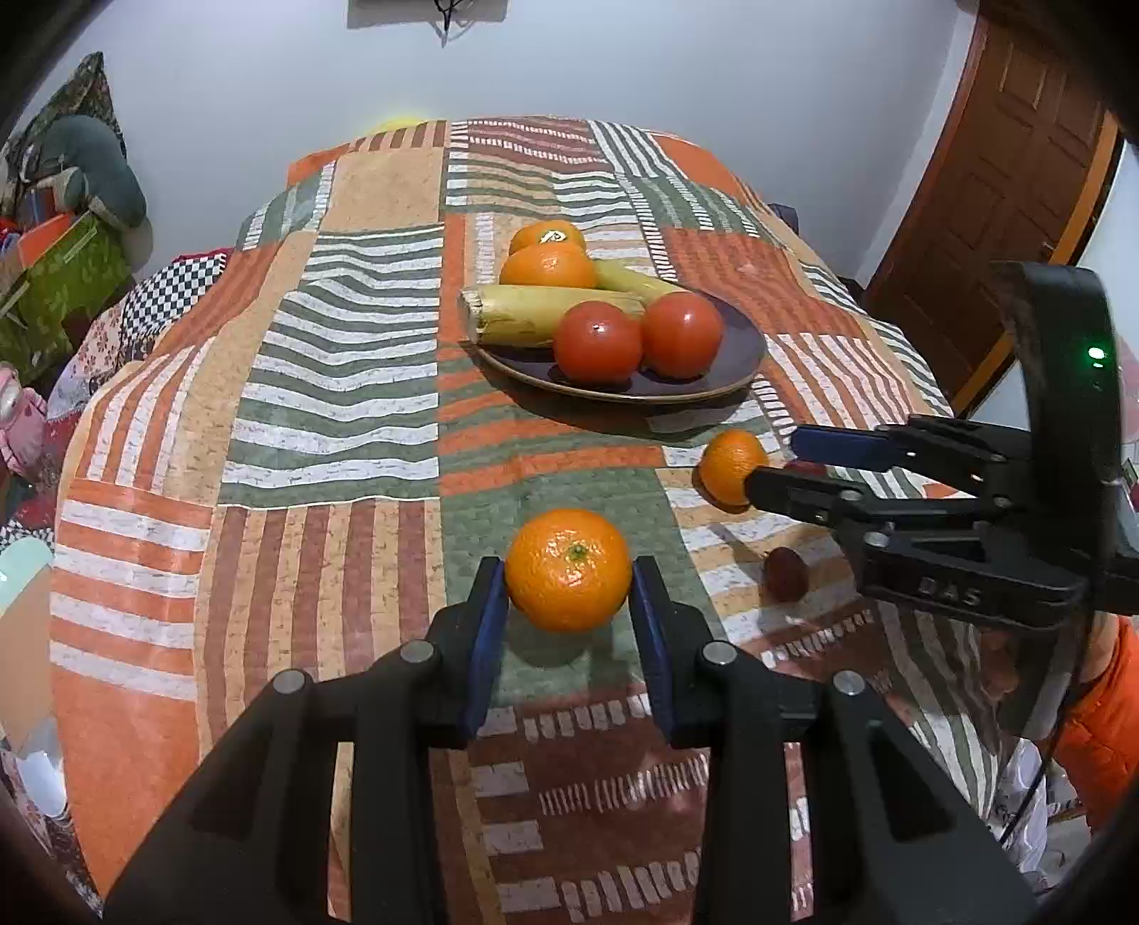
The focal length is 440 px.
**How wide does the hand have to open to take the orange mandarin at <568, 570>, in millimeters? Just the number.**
32

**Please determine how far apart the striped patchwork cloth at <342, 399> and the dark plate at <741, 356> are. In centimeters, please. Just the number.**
25.2

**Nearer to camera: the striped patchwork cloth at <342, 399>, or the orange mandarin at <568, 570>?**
orange mandarin

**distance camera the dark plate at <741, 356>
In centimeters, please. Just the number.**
26.4

